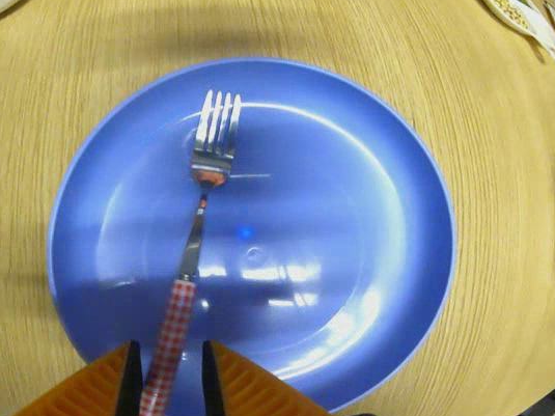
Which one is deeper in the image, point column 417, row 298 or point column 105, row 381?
point column 417, row 298

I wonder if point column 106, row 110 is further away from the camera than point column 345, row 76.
No.

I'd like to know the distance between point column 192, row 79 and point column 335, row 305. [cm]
15.4

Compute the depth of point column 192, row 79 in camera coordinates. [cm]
15.5

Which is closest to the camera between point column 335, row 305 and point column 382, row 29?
point column 335, row 305

